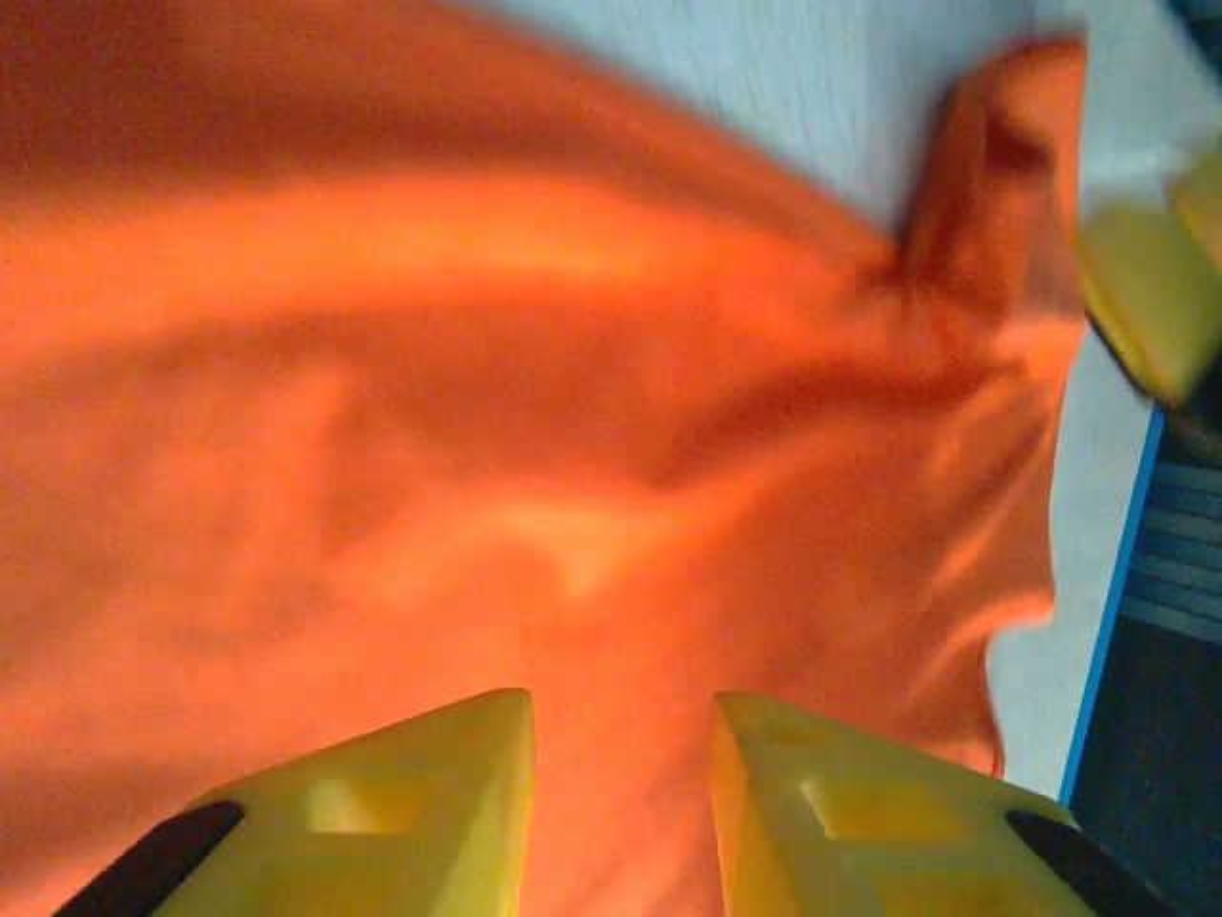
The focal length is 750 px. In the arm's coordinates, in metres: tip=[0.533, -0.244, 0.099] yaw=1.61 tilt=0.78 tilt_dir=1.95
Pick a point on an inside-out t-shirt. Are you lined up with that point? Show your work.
Inside-out t-shirt: pixel (478, 383)
Where the gripper would land if lowered straight down: (353, 557)
Gap right in the image ~ 0.030 m
Gap up in the image ~ 0.033 m
Image right, in the arm's axes = (cos(yaw), sin(yaw)) = (cos(1.61), sin(1.61)) = (-0.039, 0.999)
Image up, in the arm's axes = (-sin(yaw), cos(yaw)) = (-0.999, -0.039)
Move = gap right * image right + gap up * image up = 0.030 * (-0.039, 0.999) + 0.033 * (-0.999, -0.039) = (-0.034, 0.029) m
New position = tip + move = (0.533, -0.244) + (-0.034, 0.029) = (0.499, -0.215) m
Length of the move = sqrt((-0.034)**2 + 0.029**2) = 0.045 m
Lined up (within 0.02 m)? 0.045 >= 0.02, so no
